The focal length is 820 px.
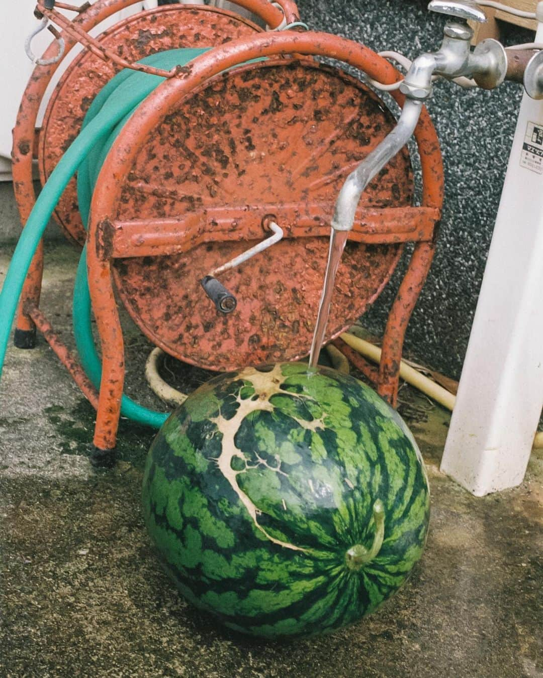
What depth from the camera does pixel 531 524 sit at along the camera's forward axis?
232 cm

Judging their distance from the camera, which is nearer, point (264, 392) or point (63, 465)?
point (264, 392)

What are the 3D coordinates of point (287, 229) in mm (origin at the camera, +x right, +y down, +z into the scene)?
(45, -299, 2250)

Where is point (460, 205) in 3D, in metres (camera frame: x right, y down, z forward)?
(0.67, -0.48, 2.93)

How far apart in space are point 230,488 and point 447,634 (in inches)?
27.3

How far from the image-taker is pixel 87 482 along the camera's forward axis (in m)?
2.29

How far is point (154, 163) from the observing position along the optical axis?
2096 millimetres

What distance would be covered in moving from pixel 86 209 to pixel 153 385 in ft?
2.01

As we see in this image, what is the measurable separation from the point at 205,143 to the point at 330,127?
0.35 metres

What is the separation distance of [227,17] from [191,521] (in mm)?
1703

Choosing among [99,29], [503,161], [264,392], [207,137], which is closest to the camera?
[264,392]

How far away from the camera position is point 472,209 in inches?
114

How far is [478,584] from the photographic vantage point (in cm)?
207

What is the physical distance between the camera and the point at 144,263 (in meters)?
2.19

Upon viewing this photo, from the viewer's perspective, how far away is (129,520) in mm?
2160

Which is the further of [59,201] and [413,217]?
[59,201]

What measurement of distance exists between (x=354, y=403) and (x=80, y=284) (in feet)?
3.50

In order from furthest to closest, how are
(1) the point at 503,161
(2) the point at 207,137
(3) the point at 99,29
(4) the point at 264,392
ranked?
(3) the point at 99,29
(1) the point at 503,161
(2) the point at 207,137
(4) the point at 264,392

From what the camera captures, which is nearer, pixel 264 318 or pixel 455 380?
pixel 264 318

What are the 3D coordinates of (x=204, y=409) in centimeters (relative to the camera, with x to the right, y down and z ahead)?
(-14, 15, 173)

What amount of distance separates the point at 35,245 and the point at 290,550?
44.4 inches

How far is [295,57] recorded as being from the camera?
211 cm

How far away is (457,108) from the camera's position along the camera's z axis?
9.43 feet
